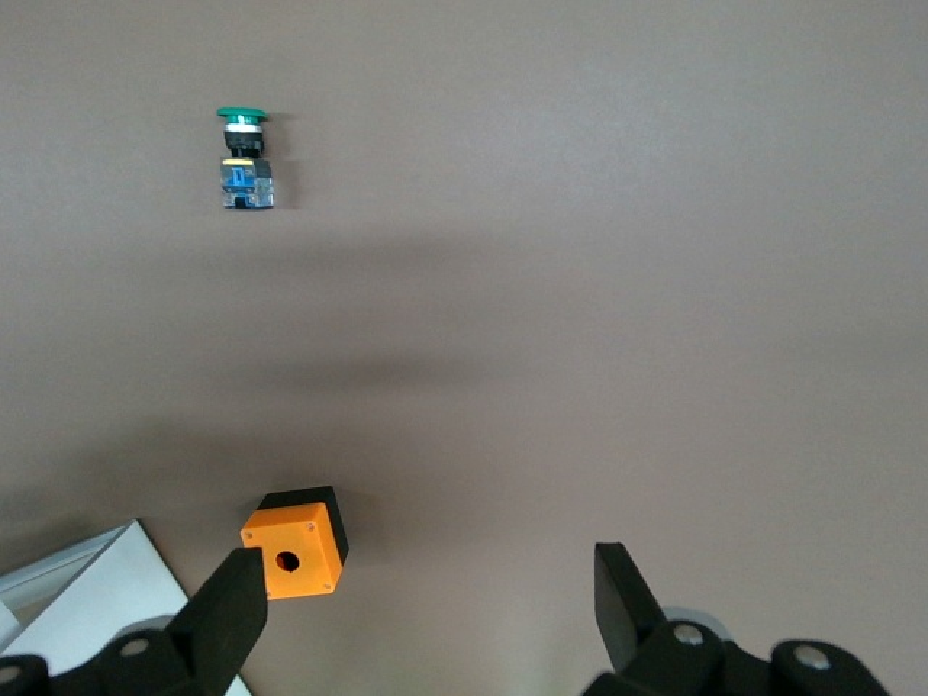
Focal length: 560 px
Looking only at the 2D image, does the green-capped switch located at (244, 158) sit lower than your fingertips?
No.
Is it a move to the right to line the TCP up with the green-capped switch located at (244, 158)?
No.
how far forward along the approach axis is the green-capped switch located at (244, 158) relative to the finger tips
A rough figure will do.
About 31 centimeters along the axis.
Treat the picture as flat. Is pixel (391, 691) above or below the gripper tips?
Pixel (391, 691) appears below the gripper tips in the picture.
